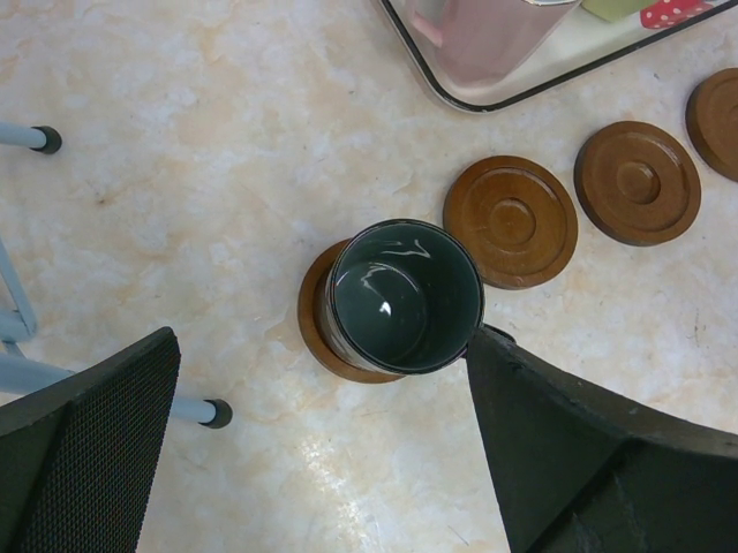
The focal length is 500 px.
(1) If rows were numbered upward starting from the bottom edge, which of the dark cup at <400, 310> or the pale pink cup at <488, 33> would be in a lower-numbered row?
Solution: the dark cup
(2) Scanning the image from left to right, would you reach the handle at <423, 25> after or before the gripper?
Solution: after
